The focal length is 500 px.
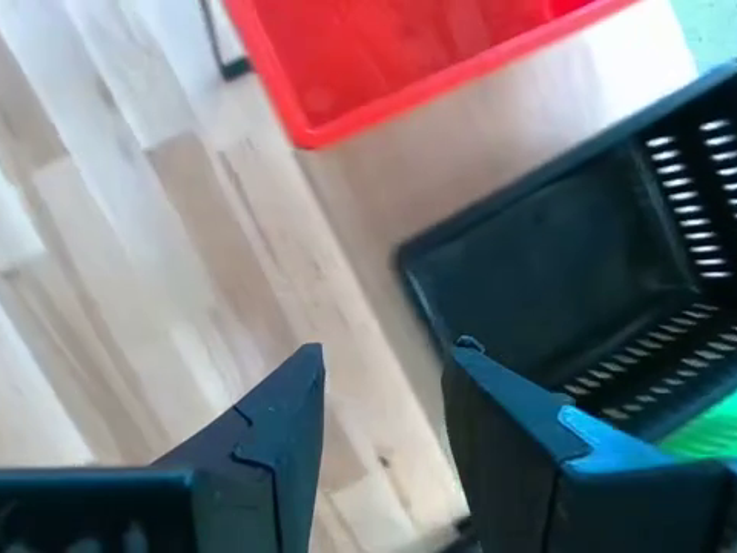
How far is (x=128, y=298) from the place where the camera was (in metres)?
0.340

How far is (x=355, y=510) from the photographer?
39.1cm

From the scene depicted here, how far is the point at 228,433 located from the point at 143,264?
311 millimetres

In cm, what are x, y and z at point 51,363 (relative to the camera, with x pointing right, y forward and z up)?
(-22.0, 33.0, -6.0)

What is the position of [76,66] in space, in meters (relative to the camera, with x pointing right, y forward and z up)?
(-0.197, 0.322, 0.141)

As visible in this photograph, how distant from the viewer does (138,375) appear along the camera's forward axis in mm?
345

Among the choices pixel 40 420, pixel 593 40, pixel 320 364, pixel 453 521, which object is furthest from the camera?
pixel 453 521

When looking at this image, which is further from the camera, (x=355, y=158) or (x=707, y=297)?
(x=707, y=297)

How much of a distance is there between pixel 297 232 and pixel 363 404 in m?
0.142

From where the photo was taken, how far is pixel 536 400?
0.079 meters

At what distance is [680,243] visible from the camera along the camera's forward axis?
255 mm

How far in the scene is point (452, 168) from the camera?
231 mm

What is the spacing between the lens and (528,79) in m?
0.238

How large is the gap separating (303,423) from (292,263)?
0.981 ft

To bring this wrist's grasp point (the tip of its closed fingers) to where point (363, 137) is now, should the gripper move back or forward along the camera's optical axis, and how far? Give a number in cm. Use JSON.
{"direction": "forward", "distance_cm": 11.1}

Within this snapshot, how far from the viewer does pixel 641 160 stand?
25.0cm

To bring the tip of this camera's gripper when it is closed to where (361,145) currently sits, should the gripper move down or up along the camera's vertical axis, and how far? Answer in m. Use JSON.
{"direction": "up", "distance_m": 0.077}

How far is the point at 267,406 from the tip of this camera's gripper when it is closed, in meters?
0.041

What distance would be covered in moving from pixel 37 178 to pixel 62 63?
7.9 centimetres

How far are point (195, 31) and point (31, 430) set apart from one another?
0.985ft

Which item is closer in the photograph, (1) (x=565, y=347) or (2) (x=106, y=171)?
(1) (x=565, y=347)

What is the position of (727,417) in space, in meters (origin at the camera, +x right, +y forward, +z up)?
(0.166, 0.240, -0.065)

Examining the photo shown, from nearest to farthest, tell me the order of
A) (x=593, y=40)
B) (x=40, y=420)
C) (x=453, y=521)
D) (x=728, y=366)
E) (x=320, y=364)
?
1. (x=320, y=364)
2. (x=728, y=366)
3. (x=593, y=40)
4. (x=40, y=420)
5. (x=453, y=521)

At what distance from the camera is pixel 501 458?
78mm

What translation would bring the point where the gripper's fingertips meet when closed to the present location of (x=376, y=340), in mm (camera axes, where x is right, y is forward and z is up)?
(2, 277, -30)

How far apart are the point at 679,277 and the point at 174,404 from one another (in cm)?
32.5

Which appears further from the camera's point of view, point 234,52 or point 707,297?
point 234,52
